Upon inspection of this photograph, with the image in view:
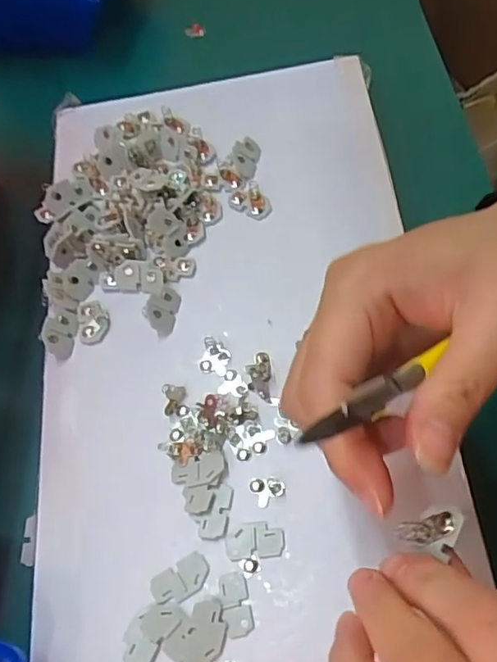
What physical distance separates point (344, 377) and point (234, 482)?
116mm

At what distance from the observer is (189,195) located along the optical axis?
358mm

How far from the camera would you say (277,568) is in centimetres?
23.5

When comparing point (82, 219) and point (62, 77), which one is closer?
point (82, 219)

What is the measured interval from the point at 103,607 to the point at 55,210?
0.776ft

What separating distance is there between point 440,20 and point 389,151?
1.648 feet

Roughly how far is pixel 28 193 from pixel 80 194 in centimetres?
26.0

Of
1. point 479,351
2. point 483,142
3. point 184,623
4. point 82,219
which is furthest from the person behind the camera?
point 483,142

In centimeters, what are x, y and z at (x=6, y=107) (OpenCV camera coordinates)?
(-20.0, -18.0, 55.3)

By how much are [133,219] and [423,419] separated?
242 mm

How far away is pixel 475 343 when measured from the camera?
0.164 m

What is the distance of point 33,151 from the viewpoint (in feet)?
1.936

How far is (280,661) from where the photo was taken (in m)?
0.214

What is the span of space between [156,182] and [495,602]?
30.1cm

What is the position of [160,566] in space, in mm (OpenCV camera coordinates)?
(-40, 108, 246)

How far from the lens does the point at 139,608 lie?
0.237 m

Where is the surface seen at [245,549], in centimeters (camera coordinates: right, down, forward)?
(-0.1, 10.0, 24.2)

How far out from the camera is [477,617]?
122mm

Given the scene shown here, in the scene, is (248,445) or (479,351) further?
(248,445)

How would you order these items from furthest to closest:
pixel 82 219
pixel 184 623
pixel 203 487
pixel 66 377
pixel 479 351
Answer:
pixel 82 219 → pixel 66 377 → pixel 203 487 → pixel 184 623 → pixel 479 351

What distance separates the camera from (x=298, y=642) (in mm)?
217

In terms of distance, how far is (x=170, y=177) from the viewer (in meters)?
0.369

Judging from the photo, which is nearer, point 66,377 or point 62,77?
point 66,377
